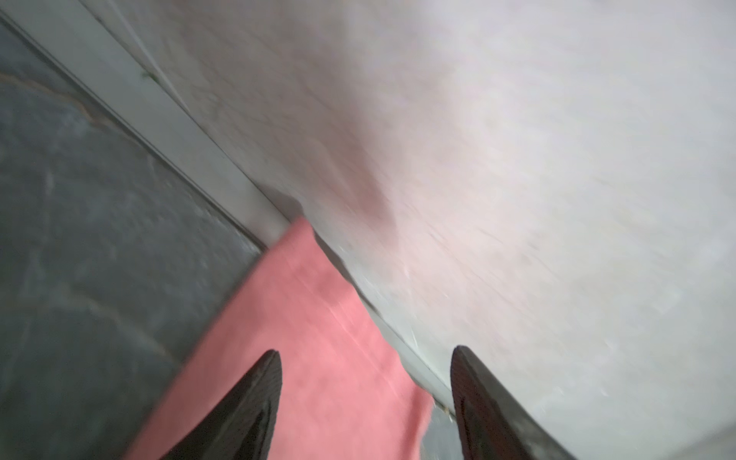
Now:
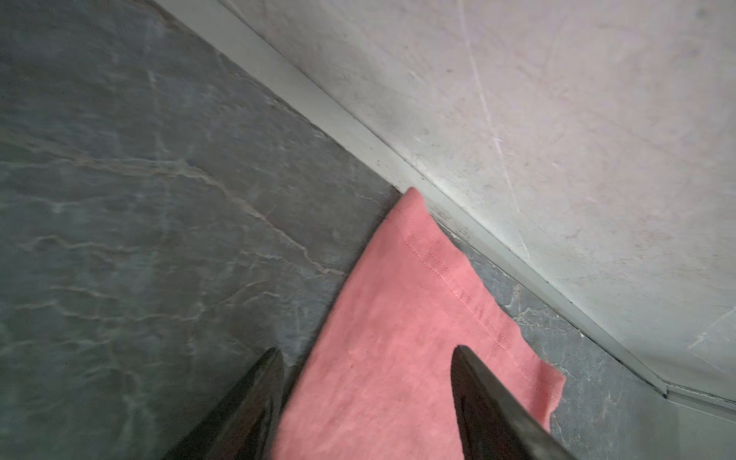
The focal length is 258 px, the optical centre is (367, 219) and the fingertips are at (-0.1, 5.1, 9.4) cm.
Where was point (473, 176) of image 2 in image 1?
[383, 286]
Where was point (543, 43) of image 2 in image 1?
[449, 228]
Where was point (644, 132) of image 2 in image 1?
[501, 292]
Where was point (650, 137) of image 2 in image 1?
[504, 296]
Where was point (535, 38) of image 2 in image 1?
[444, 224]
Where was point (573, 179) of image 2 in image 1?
[456, 306]
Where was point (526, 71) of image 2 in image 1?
[435, 238]
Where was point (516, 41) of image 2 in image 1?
[431, 220]
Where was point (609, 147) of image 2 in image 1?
[481, 294]
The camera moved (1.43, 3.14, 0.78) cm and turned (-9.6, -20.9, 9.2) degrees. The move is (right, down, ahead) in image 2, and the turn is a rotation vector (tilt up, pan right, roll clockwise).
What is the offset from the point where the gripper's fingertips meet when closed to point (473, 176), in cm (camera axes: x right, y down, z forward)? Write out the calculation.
Same point in image 1: (383, 286)
Lens distortion: small, but non-square pixels can throw off triangulation
Estimated depth ≈ 15.9 cm
Right of the camera ≈ 6.6 cm
Down from the camera ≈ -2.4 cm
From the fingertips = (right, down, depth) − fingertips = (6.6, -2.4, 15.9) − (-0.1, 5.1, 9.4) = (6.7, -7.5, 6.5) cm
Would the fingertips close on that exact spot? no
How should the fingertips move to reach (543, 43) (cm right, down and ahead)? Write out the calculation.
Same point in image 1: (449, 228)
Lens distortion: small, but non-square pixels can throw off triangulation
Estimated depth ≈ 8.5 cm
Right of the camera ≈ 5.8 cm
Down from the camera ≈ -5.4 cm
From the fingertips = (right, down, depth) − fingertips = (5.8, -5.4, 8.5) − (-0.1, 5.1, 9.4) = (5.9, -10.5, -0.9) cm
Would the fingertips close on that exact spot? no
